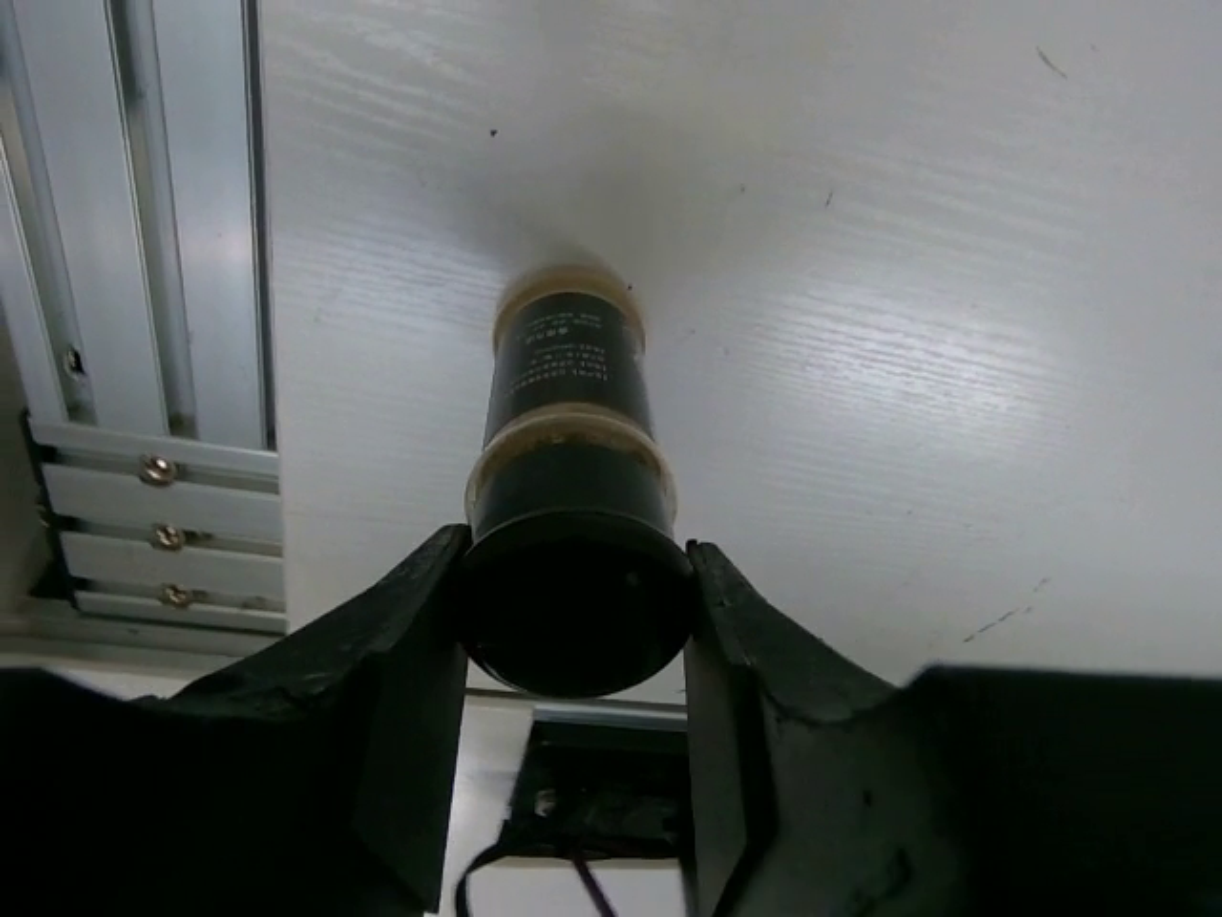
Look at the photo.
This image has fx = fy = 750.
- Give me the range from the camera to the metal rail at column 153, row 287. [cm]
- 20.7 cm
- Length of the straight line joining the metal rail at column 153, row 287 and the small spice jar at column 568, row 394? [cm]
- 13.8 cm
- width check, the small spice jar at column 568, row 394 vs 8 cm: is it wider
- no
